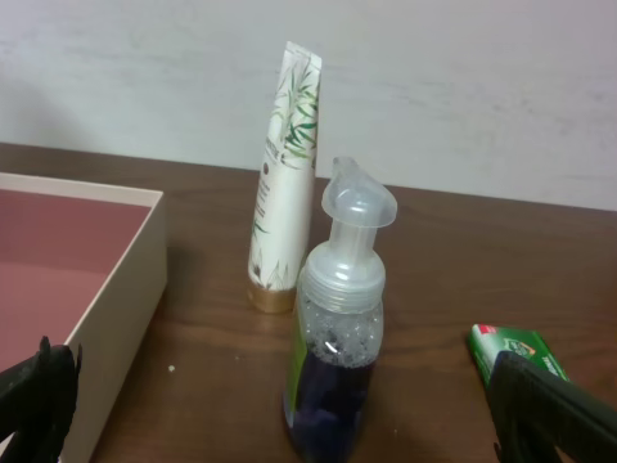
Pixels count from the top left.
**After a quarter turn counterclockwise, is the white Pantene tube above or below the green soap pack?**
below

**To make space for a caption beside the green soap pack, away from the white Pantene tube, should the image be padded on the right or left edge?**
right

**If the items were numbered upward starting from the bottom of the picture, which of the white Pantene tube or the green soap pack gets the smaller number?**
the green soap pack

